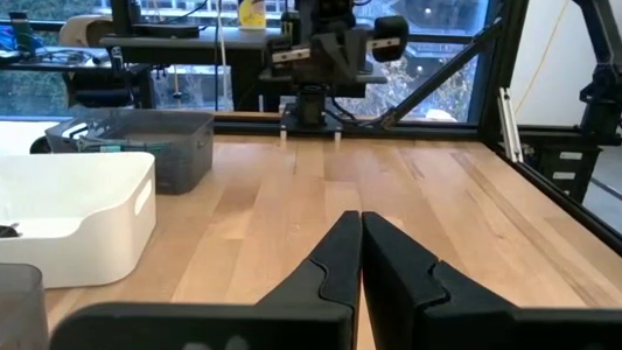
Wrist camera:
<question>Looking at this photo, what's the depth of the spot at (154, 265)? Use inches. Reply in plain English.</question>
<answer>I'd estimate 14.7 inches.</answer>
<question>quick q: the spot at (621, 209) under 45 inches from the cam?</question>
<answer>No.</answer>
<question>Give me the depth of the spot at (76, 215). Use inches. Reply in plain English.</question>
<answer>Approximately 17.5 inches.</answer>
